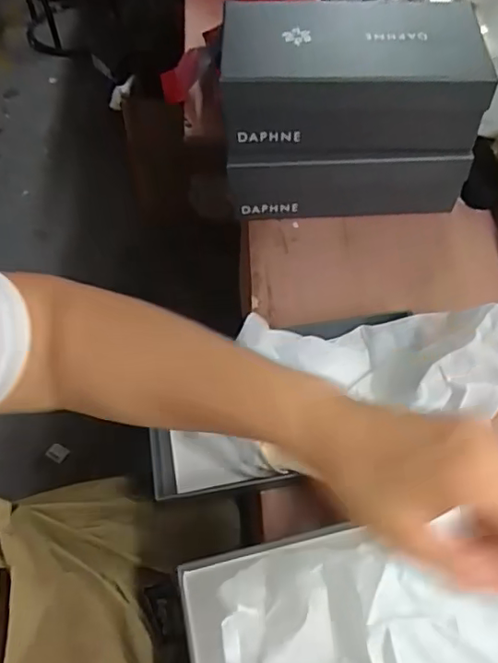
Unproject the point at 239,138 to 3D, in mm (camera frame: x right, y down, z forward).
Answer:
(-10, -226, 673)

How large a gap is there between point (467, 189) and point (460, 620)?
22.73 inches

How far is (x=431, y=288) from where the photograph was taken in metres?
0.678

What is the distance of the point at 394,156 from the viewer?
678mm

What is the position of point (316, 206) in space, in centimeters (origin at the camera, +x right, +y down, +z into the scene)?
(8.9, -16.2, 73.7)

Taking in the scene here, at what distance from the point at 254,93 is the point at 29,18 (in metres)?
1.847

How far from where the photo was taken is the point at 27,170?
1.881 meters

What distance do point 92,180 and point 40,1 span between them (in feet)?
2.188

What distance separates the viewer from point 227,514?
0.561 meters

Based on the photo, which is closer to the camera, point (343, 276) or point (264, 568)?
point (264, 568)

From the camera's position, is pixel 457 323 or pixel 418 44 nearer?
pixel 457 323

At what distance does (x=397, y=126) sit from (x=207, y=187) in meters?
0.987

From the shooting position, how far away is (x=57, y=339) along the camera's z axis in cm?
34.7

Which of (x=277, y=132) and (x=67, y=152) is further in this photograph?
(x=67, y=152)

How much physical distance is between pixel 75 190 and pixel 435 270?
145.3cm

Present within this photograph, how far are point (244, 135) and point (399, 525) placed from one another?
0.529 meters

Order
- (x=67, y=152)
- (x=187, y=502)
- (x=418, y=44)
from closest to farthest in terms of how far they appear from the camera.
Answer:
(x=187, y=502) < (x=418, y=44) < (x=67, y=152)

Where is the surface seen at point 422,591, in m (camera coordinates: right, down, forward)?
(0.119, 0.178, 0.371)

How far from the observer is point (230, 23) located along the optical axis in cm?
63.0

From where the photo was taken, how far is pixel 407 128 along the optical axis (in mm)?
647

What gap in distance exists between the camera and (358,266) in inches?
27.76

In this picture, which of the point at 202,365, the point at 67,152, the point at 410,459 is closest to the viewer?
the point at 410,459

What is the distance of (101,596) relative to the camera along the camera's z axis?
447 mm
